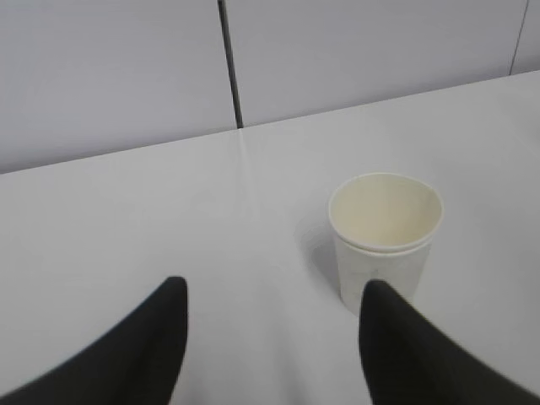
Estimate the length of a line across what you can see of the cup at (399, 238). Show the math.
Actual size ≈ 5.7 cm
Edges: (336, 248), (434, 233)
Size in the image = √((434 − 336)² + (248 − 233)²) = 99 px
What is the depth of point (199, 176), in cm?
45.3
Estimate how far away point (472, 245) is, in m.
0.34
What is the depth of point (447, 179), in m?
0.41
